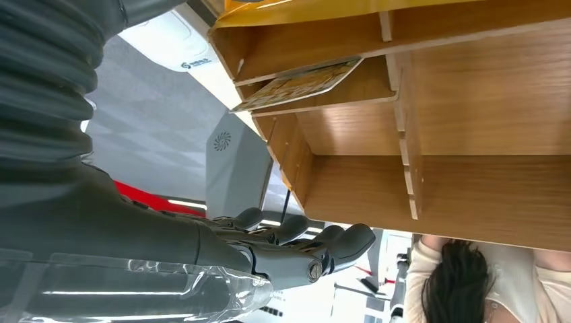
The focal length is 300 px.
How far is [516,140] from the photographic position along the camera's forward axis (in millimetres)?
190

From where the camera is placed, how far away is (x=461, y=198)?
203 millimetres

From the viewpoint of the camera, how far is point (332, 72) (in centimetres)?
13.7

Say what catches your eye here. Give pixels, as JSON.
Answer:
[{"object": "card", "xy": [297, 85]}]

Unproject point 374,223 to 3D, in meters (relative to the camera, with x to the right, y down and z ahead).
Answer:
(0.067, 0.047, 0.226)

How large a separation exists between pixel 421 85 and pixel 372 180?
0.085 meters

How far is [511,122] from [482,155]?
0.033m

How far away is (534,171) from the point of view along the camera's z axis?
0.190m

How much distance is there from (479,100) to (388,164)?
0.264ft

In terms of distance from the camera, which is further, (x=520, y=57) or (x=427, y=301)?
(x=427, y=301)

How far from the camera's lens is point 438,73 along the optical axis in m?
0.177

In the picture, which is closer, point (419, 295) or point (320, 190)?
point (320, 190)

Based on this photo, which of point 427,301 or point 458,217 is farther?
point 427,301

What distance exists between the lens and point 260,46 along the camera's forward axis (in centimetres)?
18.6

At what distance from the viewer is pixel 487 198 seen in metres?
0.196

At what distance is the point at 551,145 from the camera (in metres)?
0.184

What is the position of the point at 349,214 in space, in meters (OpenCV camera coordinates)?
(0.050, 0.043, 0.240)

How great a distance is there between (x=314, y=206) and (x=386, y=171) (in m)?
0.066
